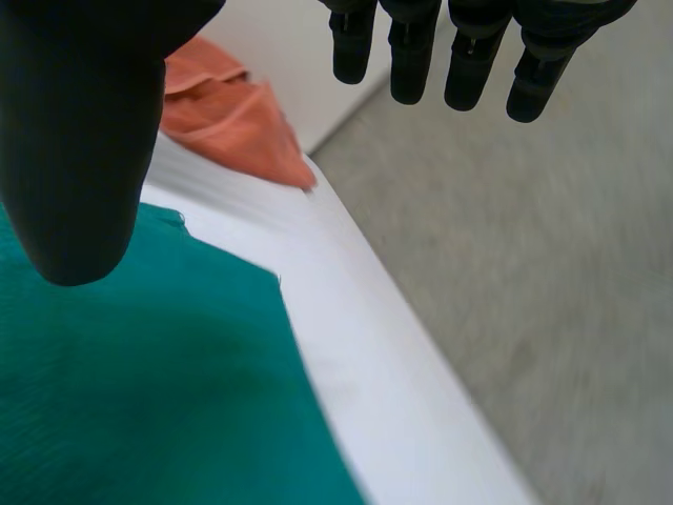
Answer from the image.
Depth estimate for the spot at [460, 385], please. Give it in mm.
approx. 644 millimetres
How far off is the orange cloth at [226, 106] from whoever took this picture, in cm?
approx. 54.4 centimetres
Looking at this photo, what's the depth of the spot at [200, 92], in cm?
approx. 53.1 centimetres
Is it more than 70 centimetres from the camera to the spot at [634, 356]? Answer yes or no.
no
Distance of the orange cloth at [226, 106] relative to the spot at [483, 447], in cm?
approx. 55.9 centimetres
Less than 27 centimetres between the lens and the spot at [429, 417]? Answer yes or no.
no
